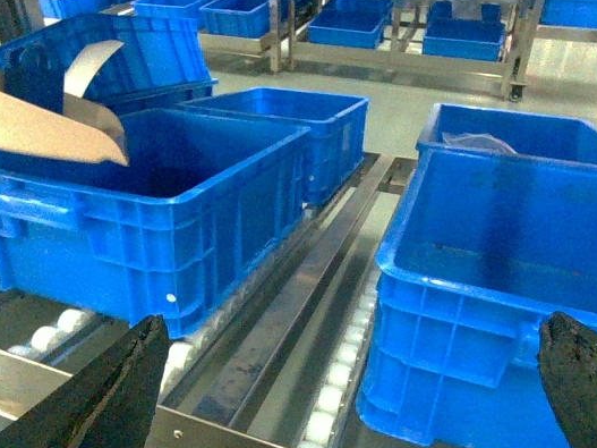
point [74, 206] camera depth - 17.9 in
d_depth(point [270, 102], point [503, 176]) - 19.4 in
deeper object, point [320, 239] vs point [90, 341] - point [320, 239]
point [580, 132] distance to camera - 39.4 in
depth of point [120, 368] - 3.1 in
